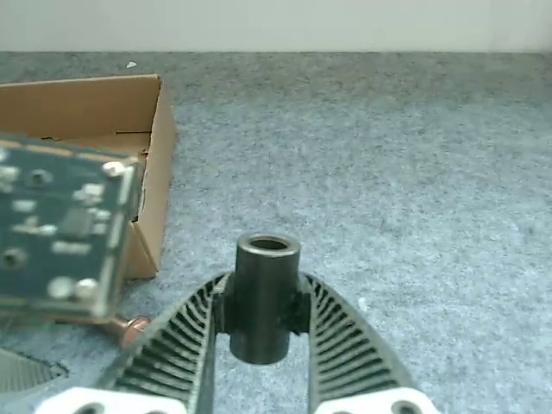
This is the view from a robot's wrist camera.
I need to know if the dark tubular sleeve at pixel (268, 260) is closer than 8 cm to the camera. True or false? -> false
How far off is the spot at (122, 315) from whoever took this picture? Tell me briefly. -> 22.4 cm.
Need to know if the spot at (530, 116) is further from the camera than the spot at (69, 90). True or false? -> true
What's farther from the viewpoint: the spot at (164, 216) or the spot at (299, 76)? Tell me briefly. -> It would be the spot at (299, 76).
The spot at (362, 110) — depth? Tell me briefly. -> 35.6 cm or so.
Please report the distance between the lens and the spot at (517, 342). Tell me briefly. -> That's 21.1 cm.
